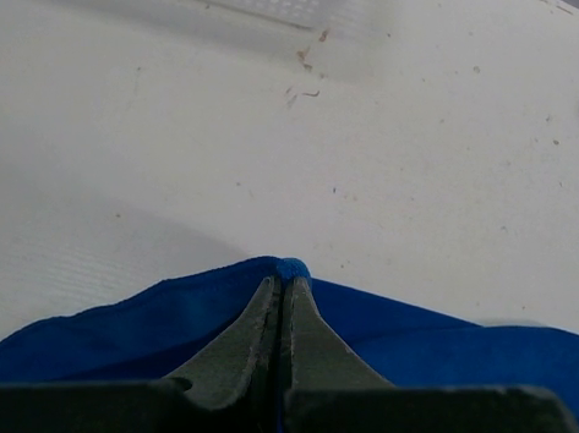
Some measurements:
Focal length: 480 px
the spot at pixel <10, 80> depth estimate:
14.0 inches
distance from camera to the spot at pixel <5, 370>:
11.3 inches
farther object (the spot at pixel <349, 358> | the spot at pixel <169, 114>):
the spot at pixel <169, 114>
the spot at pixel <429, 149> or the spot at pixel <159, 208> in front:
the spot at pixel <159, 208>
